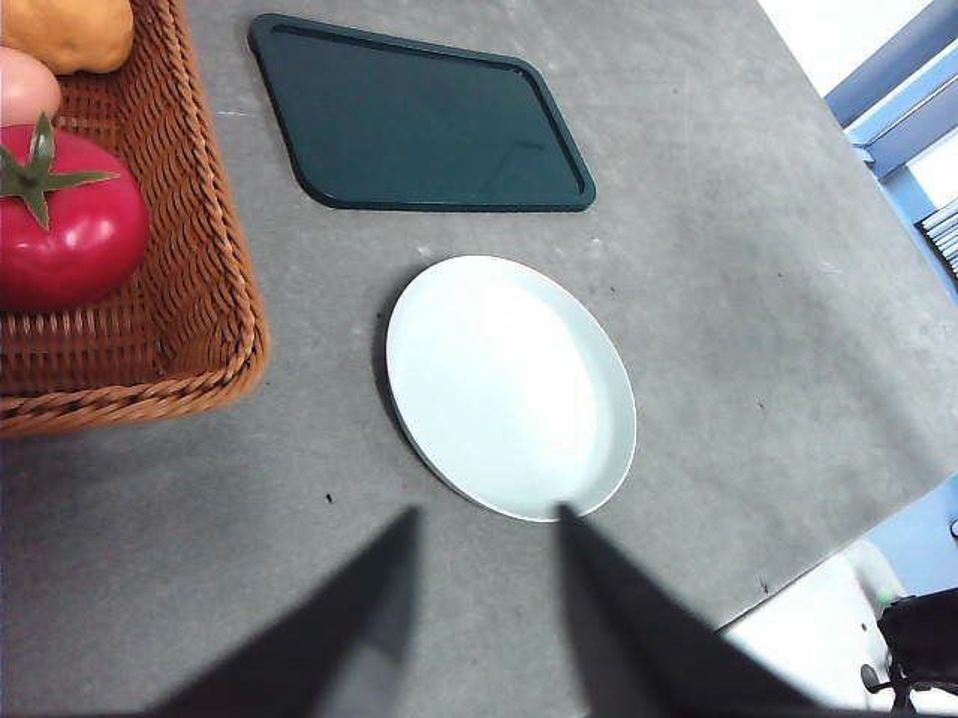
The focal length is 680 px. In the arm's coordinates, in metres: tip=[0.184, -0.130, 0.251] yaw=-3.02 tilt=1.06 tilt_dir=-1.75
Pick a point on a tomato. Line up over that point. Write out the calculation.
Tomato: at (68, 225)
Going straight down, the gripper lands at: (239, 717)
Gap right in the image ≈ -0.118 m
Gap up in the image ≈ 0.158 m
Image right, in the arm's axes = (cos(yaw), sin(yaw)) = (cos(-3.02), sin(-3.02)) = (-0.993, -0.121)
Image up, in the arm's axes = (-sin(yaw), cos(yaw)) = (0.121, -0.993)
Move = gap right × image right + gap up × image up = -0.118 × (-0.993, -0.121) + 0.158 × (0.121, -0.993) = (0.136, -0.143) m
Target = tip + move = (0.184, -0.130) + (0.136, -0.143) = (0.320, -0.273) m
Length of the move = √(0.136² + (-0.143)²) = 0.197 m
Lined up before moving (within 0.02 m)? 0.197 ≥ 0.02, so no
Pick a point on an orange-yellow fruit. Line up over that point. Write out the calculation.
Orange-yellow fruit: at (68, 27)
Going straight down, the gripper lands at: (239, 717)
Gap right in the image ≈ -0.161 m
Gap up in the image ≈ 0.289 m
Image right, in the arm's axes = (cos(yaw), sin(yaw)) = (cos(-3.02), sin(-3.02)) = (-0.993, -0.121)
Image up, in the arm's axes = (-sin(yaw), cos(yaw)) = (0.121, -0.993)
Move = gap right × image right + gap up × image up = -0.161 × (-0.993, -0.121) + 0.289 × (0.121, -0.993) = (0.195, -0.267) m
Target = tip + move = (0.184, -0.130) + (0.195, -0.267) = (0.379, -0.397) m
Length of the move = √(0.195² + (-0.267)²) = 0.331 m
Lined up before moving (within 0.02 m)? 0.331 ≥ 0.02, so no
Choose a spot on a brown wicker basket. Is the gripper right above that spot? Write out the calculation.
Brown wicker basket: at (202, 255)
Going straight down, the gripper lands at: (239, 717)
Gap right in the image ≈ -0.068 m
Gap up in the image ≈ 0.183 m
Image right, in the arm's axes = (cos(yaw), sin(yaw)) = (cos(-3.02), sin(-3.02)) = (-0.993, -0.121)
Image up, in the arm's axes = (-sin(yaw), cos(yaw)) = (0.121, -0.993)
Move = gap right × image right + gap up × image up = -0.068 × (-0.993, -0.121) + 0.183 × (0.121, -0.993) = (0.090, -0.173) m
Target = tip + move = (0.184, -0.130) + (0.090, -0.173) = (0.274, -0.303) m
Length of the move = √(0.090² + (-0.173)²) = 0.195 m
Lined up (within 0.02 m)? 0.195 ≥ 0.02, so no
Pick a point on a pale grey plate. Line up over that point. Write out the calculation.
Pale grey plate: at (509, 382)
Going straight down, the gripper lands at: (239, 717)
Gap right in the image ≈ 0.128 m
Gap up in the image ≈ 0.204 m
Image right, in the arm's axes = (cos(yaw), sin(yaw)) = (cos(-3.02), sin(-3.02)) = (-0.993, -0.121)
Image up, in the arm's axes = (-sin(yaw), cos(yaw)) = (0.121, -0.993)
Move = gap right × image right + gap up × image up = 0.128 × (-0.993, -0.121) + 0.204 × (0.121, -0.993) = (-0.102, -0.218) m
Target = tip + move = (0.184, -0.130) + (-0.102, -0.218) = (0.082, -0.348) m
Length of the move = √((-0.102)² + (-0.218)²) = 0.241 m
Lined up before moving (within 0.02 m)? 0.241 ≥ 0.02, so no
